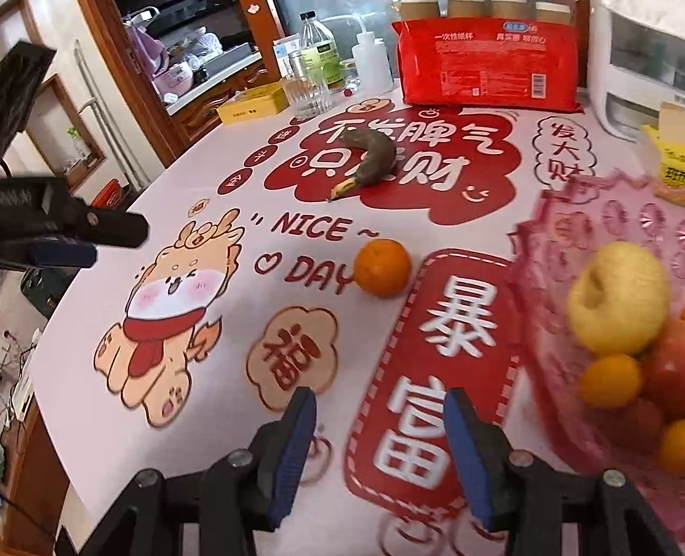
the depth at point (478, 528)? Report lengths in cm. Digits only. 13.8
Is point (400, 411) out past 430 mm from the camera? No
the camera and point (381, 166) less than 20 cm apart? No
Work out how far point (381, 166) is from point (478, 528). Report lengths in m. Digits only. 0.346
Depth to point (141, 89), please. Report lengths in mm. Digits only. 998
